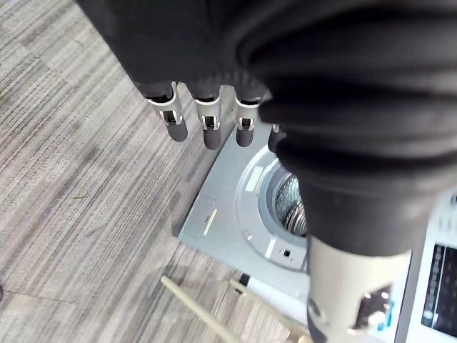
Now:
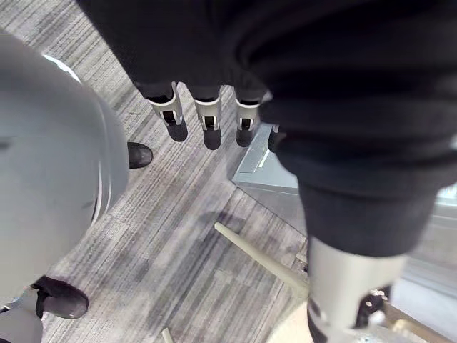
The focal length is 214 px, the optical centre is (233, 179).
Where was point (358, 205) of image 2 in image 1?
on the gripper
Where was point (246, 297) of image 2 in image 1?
[189, 329]
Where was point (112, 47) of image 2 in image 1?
on the gripper
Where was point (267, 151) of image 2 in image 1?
[209, 221]
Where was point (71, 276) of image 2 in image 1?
out of view
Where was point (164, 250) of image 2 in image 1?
[114, 315]
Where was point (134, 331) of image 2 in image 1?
out of view
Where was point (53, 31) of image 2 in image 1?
out of view
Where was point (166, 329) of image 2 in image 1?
out of view
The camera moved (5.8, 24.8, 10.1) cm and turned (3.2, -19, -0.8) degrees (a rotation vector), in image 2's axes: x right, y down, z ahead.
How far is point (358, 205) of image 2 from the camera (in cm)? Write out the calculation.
Same point in image 1: it moves with the camera, so can't triangulate
Depth by eye ≈ 5.6 cm
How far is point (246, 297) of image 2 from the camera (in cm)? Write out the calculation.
Same point in image 1: (189, 329)
Lens distortion: small
Corrected for the turn = (189, 329) rotated by (-3.2, 19, 0.8) degrees = (258, 345)
Parallax in y = 345 - 297 = 48 px
Pixels from centre = 345 - 179 = 166 px
Depth = (focal length × move down - pixels from centre × move ahead) / parallax = (214 × 24.8 - 166 × 10.1) / 48 = (5307.2 - 1676.6) / 48 = 3630.6 / 48 = 75.6 cm
